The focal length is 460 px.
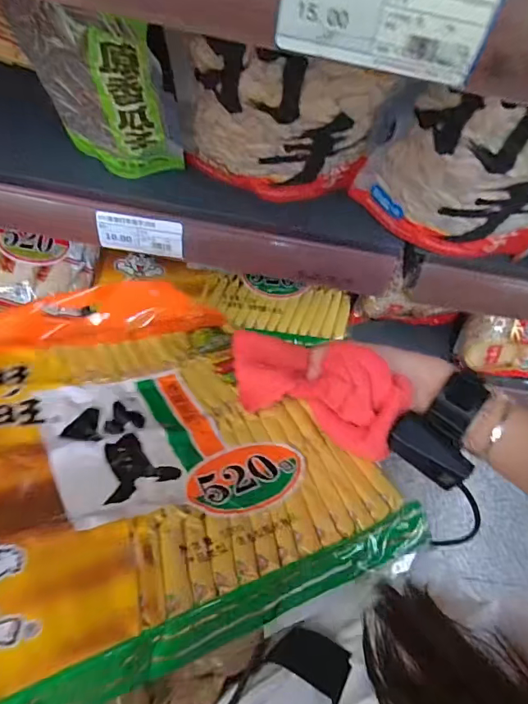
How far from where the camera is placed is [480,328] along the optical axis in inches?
26.67

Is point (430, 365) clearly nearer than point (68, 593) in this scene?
No

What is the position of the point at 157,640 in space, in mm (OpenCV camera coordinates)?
(-61, 164, 261)

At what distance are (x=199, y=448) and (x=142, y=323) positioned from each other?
0.197 meters

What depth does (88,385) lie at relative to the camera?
43.3 centimetres

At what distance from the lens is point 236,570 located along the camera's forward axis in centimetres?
29.7

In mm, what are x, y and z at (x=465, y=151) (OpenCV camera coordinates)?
(141, -141, 326)

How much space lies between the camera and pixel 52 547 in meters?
0.282

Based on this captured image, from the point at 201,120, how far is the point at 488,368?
57.2 cm

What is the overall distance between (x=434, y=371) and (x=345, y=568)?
0.588 ft

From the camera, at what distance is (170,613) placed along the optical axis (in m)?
0.265

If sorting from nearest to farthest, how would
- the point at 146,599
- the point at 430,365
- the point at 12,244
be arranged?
the point at 146,599, the point at 430,365, the point at 12,244

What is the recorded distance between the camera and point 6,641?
0.231 m

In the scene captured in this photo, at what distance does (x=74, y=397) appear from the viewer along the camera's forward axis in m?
0.414

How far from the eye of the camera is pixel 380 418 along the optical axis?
38.3cm

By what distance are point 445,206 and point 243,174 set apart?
0.169 metres

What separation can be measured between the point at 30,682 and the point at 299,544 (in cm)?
17.4

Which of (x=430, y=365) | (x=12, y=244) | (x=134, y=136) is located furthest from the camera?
(x=12, y=244)

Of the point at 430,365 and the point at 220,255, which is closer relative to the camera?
the point at 430,365

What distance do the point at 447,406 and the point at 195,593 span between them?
0.248 metres

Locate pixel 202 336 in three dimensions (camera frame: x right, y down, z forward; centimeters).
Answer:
(-7.1, -1.8, 53.6)

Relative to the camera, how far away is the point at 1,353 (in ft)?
1.446

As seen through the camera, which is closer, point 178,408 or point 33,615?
point 33,615
